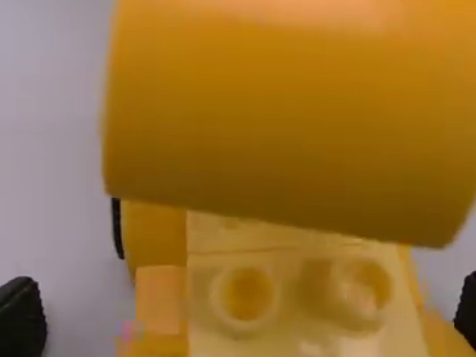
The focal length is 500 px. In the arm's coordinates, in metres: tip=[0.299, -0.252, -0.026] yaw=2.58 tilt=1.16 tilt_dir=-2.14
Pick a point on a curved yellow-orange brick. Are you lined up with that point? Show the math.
Curved yellow-orange brick: pixel (303, 90)
Going straight down, the gripper lands at: (252, 302)
Offset right in the picture ≈ 0.003 m
Offset up in the picture ≈ -0.009 m, after correcting for the viewing angle (in raw pixels, the point is above the landing spot)
Picture right, in the arm's axes = (cos(yaw), sin(yaw)) = (cos(2.58), sin(2.58)) = (-0.846, 0.533)
Picture up, in the arm's axes = (-sin(yaw), cos(yaw)) = (-0.533, -0.846)
Move = offset right · picture right + offset up · picture up = 0.003 · (-0.846, 0.533) + (-0.009) · (-0.533, -0.846) = (0.002, 0.009) m
Target = tip + move = (0.299, -0.252) + (0.002, 0.009) = (0.301, -0.243) m
Distance to move = √(0.002² + 0.009²) = 0.009 m
Lined up (within 0.02 m)? 0.009 < 0.02, so yes
